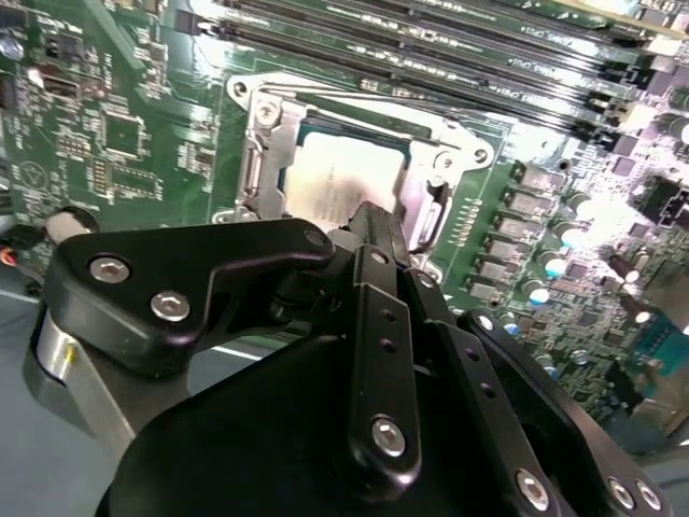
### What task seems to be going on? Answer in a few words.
Handling a CPU on a circuit board

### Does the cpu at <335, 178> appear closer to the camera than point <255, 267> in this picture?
no

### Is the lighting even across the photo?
No, the right side is much brighter, with glare and washed-out spots.

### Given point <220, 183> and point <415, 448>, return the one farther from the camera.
Point <220, 183> is further.

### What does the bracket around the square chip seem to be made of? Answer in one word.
Metal

